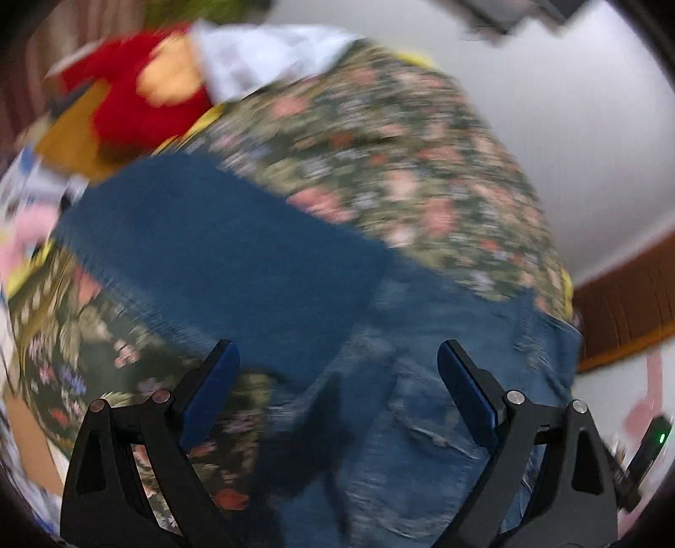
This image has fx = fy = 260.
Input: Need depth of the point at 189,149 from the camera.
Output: 19.6 centimetres
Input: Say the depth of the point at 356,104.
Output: 36.4 centimetres
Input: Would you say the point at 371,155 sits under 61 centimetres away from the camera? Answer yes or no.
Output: yes
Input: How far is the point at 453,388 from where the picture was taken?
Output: 9.5 centimetres
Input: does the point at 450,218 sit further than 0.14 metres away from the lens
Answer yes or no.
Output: yes
